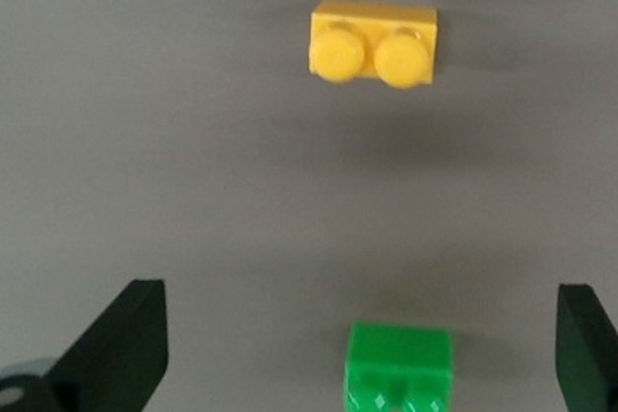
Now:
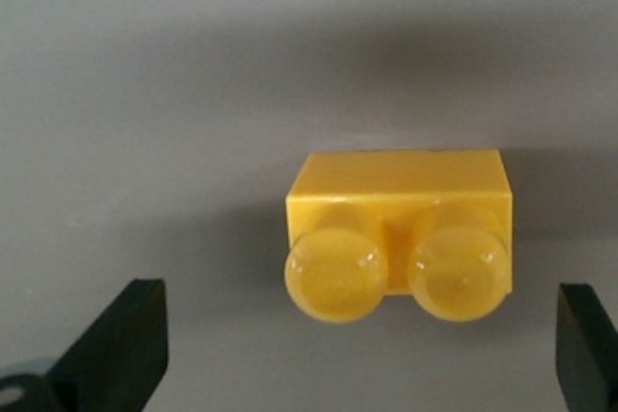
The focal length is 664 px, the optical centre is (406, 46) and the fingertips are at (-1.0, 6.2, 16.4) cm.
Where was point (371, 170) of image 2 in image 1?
[360, 7]
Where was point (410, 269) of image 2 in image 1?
[376, 57]
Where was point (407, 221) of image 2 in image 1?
[377, 35]
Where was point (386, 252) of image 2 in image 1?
[364, 50]
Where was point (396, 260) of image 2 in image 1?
[369, 54]
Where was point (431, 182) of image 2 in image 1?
[393, 16]
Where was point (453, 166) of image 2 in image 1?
[407, 11]
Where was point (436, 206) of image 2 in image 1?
[395, 28]
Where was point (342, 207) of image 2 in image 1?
[342, 22]
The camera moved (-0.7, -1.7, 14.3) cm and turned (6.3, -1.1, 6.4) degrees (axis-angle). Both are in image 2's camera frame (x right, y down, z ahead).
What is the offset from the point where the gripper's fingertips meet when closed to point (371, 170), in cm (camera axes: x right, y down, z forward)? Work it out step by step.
Match in image 1: (360, 7)
Lens distortion: small
Corrected for the turn = (360, 7) rotated by (-6.3, 1.1, -6.4) degrees = (373, 85)
Shift in y = 85 - 170 = -85 px
Pixels from centre = 85 - 46 = 39 px
Depth = (focal length × move down - pixels from centre × move ahead) / shift = (664 × (-1.7) - 39 × 14.3) / (-85) = (-1128.8 - 557.7) / (-85) = -1686.5 / (-85) = 19.8 cm
Right of the camera = (x - centre x) × depth / focal length = (371 - 406) × 19.8 / 664 = -1.0 cm
Down from the camera = (y - centre y) × depth / focal length = (170 - 46) × 19.8 / 664 = 3.7 cm
Offset = (right, down, depth) - fingertips = (-1.0, 3.7, 19.8) - (-1.0, 6.2, 16.4) = (0.0, -2.5, 3.4) cm
Between the fingers? no
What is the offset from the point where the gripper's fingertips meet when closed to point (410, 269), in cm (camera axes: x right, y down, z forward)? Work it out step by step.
Match in image 1: (376, 57)
Lens distortion: small
Corrected for the turn = (376, 57) rotated by (-6.3, 1.1, -6.4) degrees = (394, 133)
Shift in y = 133 - 269 = -136 px
Pixels from centre = 133 - 46 = 87 px
Depth = (focal length × move down - pixels from centre × move ahead) / shift = (664 × (-1.7) - 87 × 14.3) / (-136) = (-1128.8 - 1244.1) / (-136) = -2372.9 / (-136) = 17.4 cm
Right of the camera = (x - centre x) × depth / focal length = (410 - 406) × 17.4 / 664 = 0.1 cm
Down from the camera = (y - centre y) × depth / focal length = (269 - 46) × 17.4 / 664 = 5.8 cm
Offset = (right, down, depth) - fingertips = (0.1, 5.8, 17.4) - (-1.0, 6.2, 16.4) = (1.1, -0.4, 1.0) cm
Between the fingers? maybe
